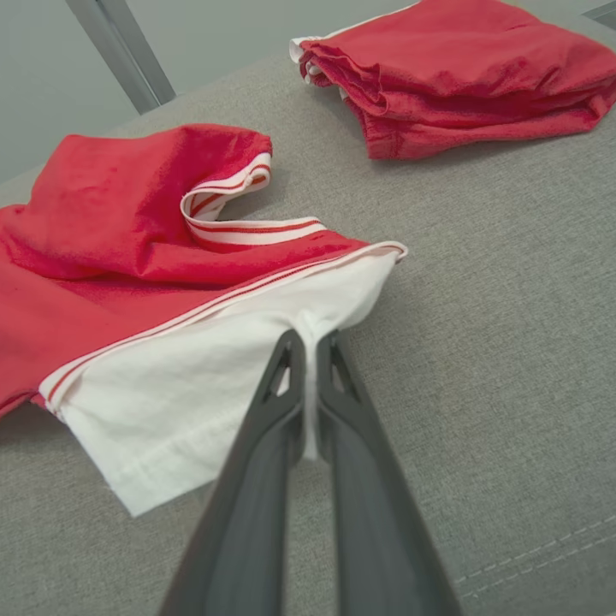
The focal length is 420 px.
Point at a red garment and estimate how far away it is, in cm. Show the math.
Pixel: (456, 74)
Opposite edges: (342, 91), (608, 49)
Apparent span = √((608 − 342)² + (91 − 49)²) = 269 px
Actual span ≈ 15.7 cm
Distance from the camera = focal length × actual span ÷ apparent span = 420 × 15.7 ÷ 269 = 24.5 cm
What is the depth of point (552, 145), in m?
0.24
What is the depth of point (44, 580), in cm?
19.3
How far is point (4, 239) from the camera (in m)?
0.28
